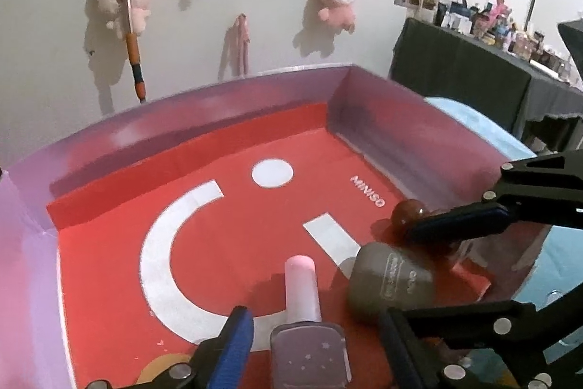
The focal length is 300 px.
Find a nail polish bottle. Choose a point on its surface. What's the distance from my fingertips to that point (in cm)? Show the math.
Where the fingertips would meet: pixel (314, 315), depth: about 13.1 cm
Nail polish bottle: pixel (309, 358), depth: about 11.8 cm
Forward = object depth - fingertip depth = 11.8 - 13.1 = -1.3 cm
Right of the fingertips: about -0.2 cm
Down from the fingertips: about 1.6 cm
Straight-line distance = sqrt(forward^2 + right^2 + down^2) = sqrt((-1.3)^2 + (-0.2)^2 + 1.6^2) = 2.1 cm
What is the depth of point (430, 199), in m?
0.227
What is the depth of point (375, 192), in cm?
22.2
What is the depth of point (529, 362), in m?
0.078
